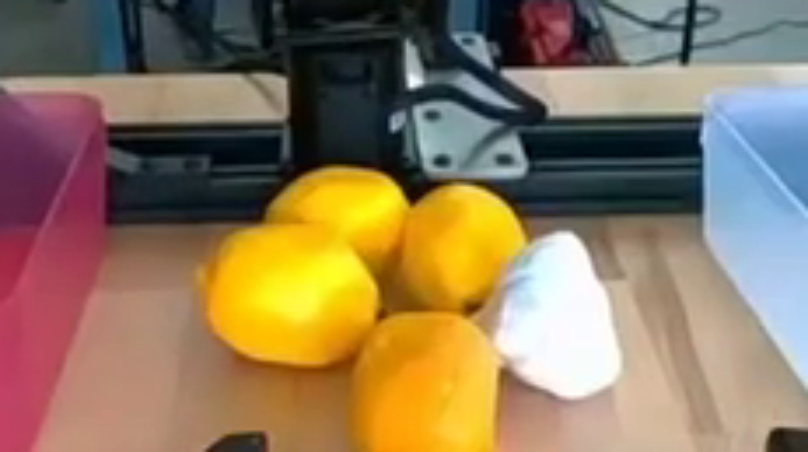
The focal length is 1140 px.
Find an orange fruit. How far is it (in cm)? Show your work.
Position in the image: (428, 369)
Opposite edges: (351, 404), (494, 404)
Apparent span = 494 - 351 = 143 px
Actual span ≈ 4.7 cm
Depth = focal length * actual span / apparent span = 1140 * 4.7 / 143 = 37.5 cm
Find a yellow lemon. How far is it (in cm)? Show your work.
Position in the image: (288, 289)
Opposite edges: (204, 296), (379, 296)
Apparent span = 379 - 204 = 175 px
Actual span ≈ 6.6 cm
Depth = focal length * actual span / apparent span = 1140 * 6.6 / 175 = 43.0 cm
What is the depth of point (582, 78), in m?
0.709
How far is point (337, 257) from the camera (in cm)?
43.5
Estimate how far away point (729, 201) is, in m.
0.497
